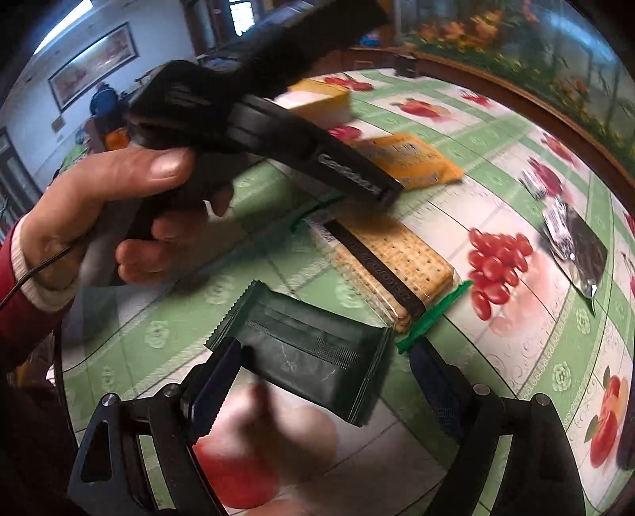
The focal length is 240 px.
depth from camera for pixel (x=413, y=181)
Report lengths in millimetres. 174 millimetres
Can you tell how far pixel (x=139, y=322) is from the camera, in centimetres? 14.3 centimetres
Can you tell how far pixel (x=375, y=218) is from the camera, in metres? 0.148 metres
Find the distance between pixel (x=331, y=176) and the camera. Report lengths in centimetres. 9.6 centimetres
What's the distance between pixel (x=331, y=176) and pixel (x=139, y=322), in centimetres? 16.8 centimetres
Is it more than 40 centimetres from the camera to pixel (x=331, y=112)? nope
